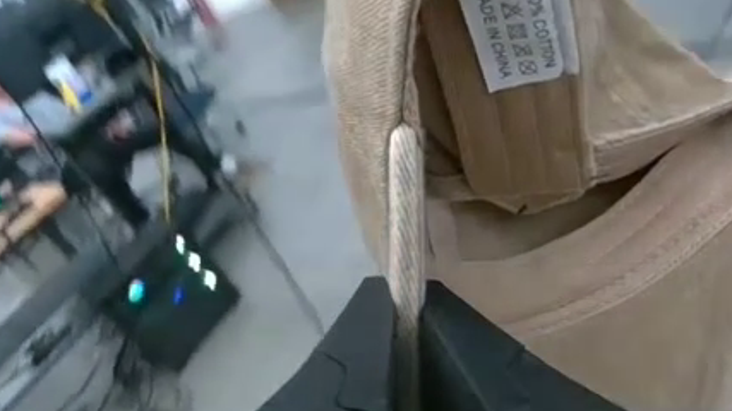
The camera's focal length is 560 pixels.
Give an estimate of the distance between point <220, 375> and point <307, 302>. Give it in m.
0.46
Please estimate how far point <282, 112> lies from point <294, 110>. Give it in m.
0.12
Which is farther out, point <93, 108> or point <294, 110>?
point <294, 110>
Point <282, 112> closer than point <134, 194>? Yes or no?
No
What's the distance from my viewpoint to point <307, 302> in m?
2.36
